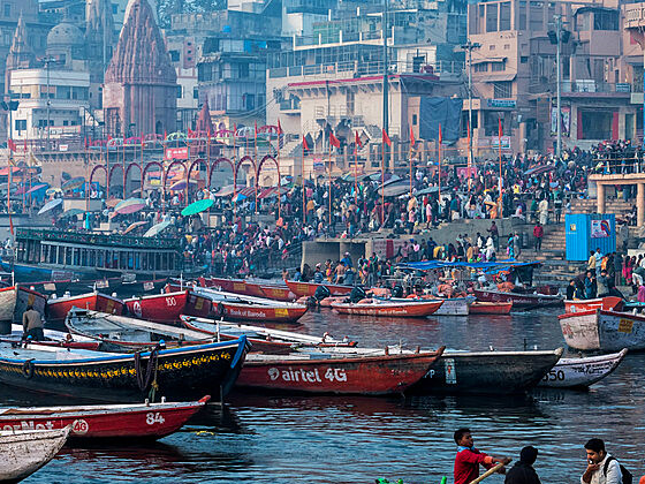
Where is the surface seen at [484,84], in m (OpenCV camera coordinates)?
(9.14, -8.88, 77.28)

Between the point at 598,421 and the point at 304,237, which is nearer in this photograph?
the point at 598,421

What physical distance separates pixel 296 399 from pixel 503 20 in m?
54.5

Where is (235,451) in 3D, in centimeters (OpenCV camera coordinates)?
(-138, 331, 2182)

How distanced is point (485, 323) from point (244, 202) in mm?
26736

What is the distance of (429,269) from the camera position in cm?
4763

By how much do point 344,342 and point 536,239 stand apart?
2287 centimetres

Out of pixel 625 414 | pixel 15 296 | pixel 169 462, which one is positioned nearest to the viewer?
pixel 169 462

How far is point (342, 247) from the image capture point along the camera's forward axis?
5479cm

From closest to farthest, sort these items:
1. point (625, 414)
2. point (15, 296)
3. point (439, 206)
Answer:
point (625, 414), point (15, 296), point (439, 206)

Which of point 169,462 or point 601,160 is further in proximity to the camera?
point 601,160

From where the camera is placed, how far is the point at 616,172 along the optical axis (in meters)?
52.4

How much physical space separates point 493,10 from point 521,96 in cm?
602

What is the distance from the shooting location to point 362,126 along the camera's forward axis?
7874 cm

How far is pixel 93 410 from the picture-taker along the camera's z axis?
21.1m

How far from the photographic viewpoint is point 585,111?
71057mm

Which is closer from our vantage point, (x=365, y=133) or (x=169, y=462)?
(x=169, y=462)

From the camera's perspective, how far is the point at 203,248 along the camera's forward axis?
196 ft

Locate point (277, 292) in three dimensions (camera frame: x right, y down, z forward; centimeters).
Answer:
(-153, 169, 4644)

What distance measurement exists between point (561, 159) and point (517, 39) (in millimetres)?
18033

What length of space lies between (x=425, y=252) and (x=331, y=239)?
594 cm

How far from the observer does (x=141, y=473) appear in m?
20.1

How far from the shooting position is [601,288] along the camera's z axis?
42618 mm
